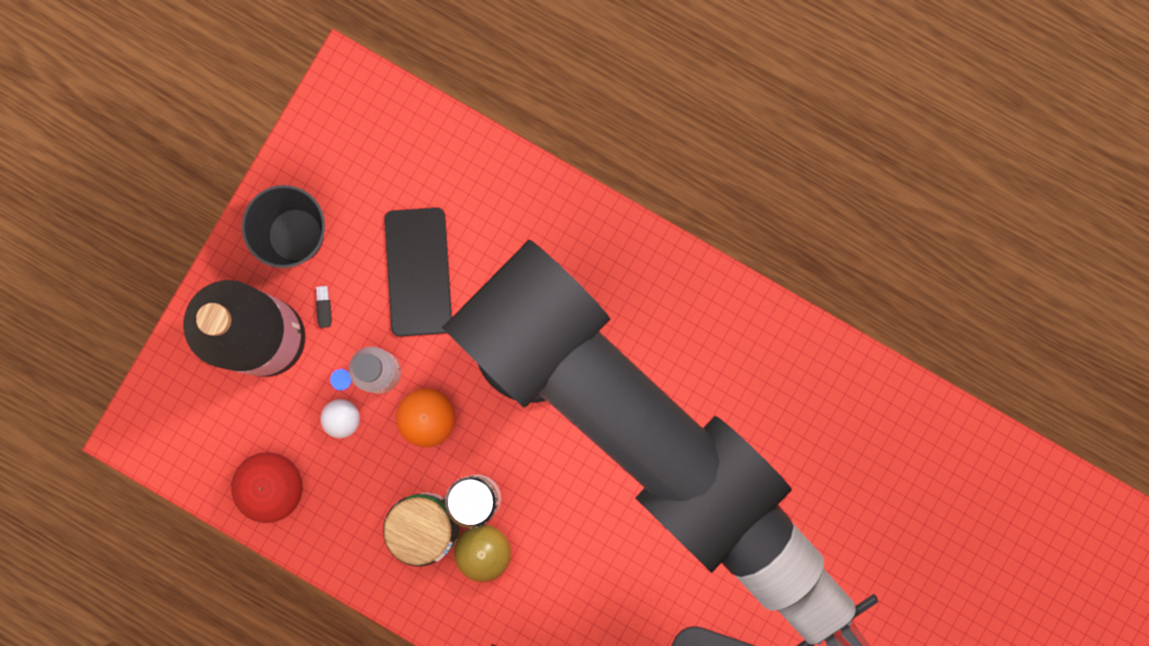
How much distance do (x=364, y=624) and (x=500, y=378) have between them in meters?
1.572

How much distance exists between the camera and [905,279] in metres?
3.049

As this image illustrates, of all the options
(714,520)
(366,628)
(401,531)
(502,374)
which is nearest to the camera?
(502,374)

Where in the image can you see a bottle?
[374, 370]

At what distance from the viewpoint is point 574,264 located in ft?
6.934

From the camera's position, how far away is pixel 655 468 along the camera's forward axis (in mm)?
1624

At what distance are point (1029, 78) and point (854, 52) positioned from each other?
11.24 inches

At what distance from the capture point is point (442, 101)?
2126mm

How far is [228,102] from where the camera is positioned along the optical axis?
307.0cm

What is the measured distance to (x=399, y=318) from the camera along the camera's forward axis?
82.75 inches

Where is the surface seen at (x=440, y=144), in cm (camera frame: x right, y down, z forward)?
(-15.0, -20.0, 212.3)

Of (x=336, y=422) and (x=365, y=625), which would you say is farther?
(x=365, y=625)

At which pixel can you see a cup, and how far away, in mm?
(284, 226), 2113 mm

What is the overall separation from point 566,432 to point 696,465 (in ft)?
1.581

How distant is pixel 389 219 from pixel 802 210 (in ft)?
3.637

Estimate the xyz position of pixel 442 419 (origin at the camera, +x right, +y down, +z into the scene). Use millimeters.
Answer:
(-143, 104, 2048)

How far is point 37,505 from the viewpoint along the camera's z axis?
9.938ft

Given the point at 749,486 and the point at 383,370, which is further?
the point at 383,370

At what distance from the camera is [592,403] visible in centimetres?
158.1
